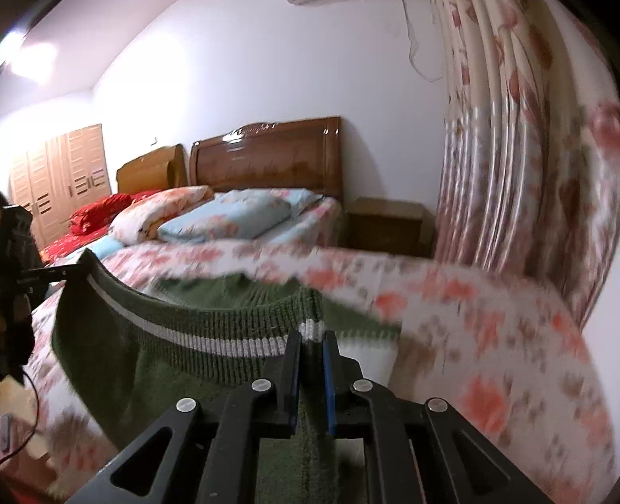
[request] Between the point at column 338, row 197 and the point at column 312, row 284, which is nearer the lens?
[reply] the point at column 312, row 284
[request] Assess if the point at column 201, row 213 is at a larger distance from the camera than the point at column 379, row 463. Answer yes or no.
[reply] yes
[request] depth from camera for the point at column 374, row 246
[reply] 1.50 m
